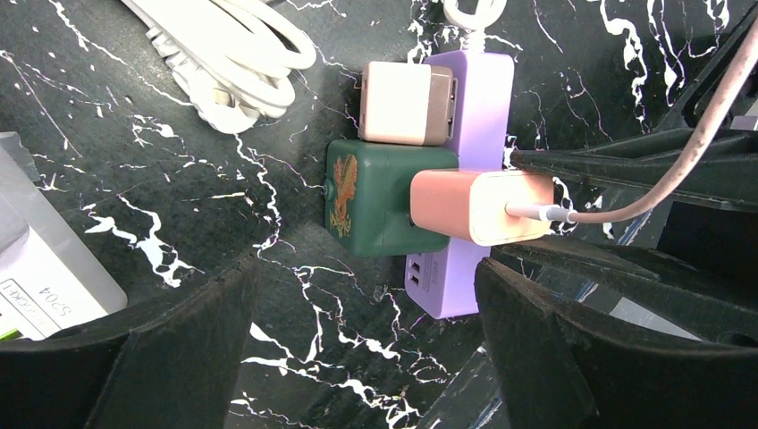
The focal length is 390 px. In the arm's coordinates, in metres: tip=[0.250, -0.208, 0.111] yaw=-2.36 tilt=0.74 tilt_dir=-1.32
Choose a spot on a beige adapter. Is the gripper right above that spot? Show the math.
Beige adapter: pixel (402, 102)
Spot straight below the gripper: (301, 210)
Offset right in the picture ~ 0.044 m
Offset up in the picture ~ 0.062 m
Picture right, in the arm's axes = (cos(yaw), sin(yaw)) = (cos(-2.36), sin(-2.36)) = (-0.710, -0.704)
Picture up, in the arm's axes = (-sin(yaw), cos(yaw)) = (0.704, -0.710)
Move = offset right * picture right + offset up * picture up = 0.044 * (-0.710, -0.704) + 0.062 * (0.704, -0.710) = (0.012, -0.075) m
Goal = tip + move = (0.250, -0.208) + (0.012, -0.075) = (0.262, -0.283) m
Distance to move = sqrt(0.012**2 + (-0.075)**2) = 0.076 m
Lined up (within 0.02 m)? 0.076 >= 0.02, so no
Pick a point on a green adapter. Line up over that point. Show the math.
Green adapter: pixel (371, 210)
Spot straight below the gripper: (301, 210)
Offset right in the picture ~ 0.019 m
Offset up in the picture ~ 0.011 m
Picture right, in the arm's axes = (cos(yaw), sin(yaw)) = (cos(-2.36), sin(-2.36)) = (-0.710, -0.704)
Picture up, in the arm's axes = (-sin(yaw), cos(yaw)) = (0.704, -0.710)
Move = offset right * picture right + offset up * picture up = 0.019 * (-0.710, -0.704) + 0.011 * (0.704, -0.710) = (-0.006, -0.021) m
Goal = tip + move = (0.250, -0.208) + (-0.006, -0.021) = (0.244, -0.229) m
Distance to move = sqrt((-0.006)**2 + (-0.021)**2) = 0.022 m
Lined up before the move (within 0.02 m)? 0.022 >= 0.02, so no
